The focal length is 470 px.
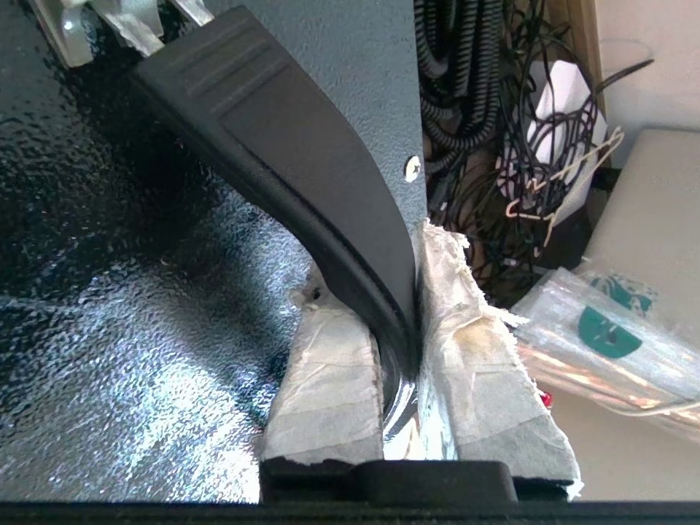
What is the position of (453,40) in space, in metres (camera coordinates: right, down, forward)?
(0.121, -0.259, 0.545)

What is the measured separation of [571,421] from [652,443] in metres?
0.111

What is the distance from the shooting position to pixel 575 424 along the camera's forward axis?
734mm

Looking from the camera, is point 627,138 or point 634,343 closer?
point 634,343

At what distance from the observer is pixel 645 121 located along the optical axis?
2.893ft

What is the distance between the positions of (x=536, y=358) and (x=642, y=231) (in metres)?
0.352

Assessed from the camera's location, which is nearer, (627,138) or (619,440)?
(619,440)

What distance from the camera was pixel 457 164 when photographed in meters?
0.673

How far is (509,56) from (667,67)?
11.66 inches

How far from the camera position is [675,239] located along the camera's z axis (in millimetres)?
799

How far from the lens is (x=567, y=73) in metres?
0.731

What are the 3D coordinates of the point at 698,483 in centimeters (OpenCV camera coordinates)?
(49.3, 31.2, 65.6)

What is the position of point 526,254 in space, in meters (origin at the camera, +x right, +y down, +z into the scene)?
(0.325, -0.015, 0.861)

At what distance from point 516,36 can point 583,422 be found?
593 millimetres

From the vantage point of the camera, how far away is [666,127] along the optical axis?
2.832ft

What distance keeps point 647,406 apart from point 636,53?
0.557 m

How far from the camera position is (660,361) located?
2.007 ft

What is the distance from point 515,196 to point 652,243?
0.287 meters

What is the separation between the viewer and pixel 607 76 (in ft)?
2.718

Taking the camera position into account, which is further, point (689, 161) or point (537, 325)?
point (689, 161)

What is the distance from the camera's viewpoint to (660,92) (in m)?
0.807
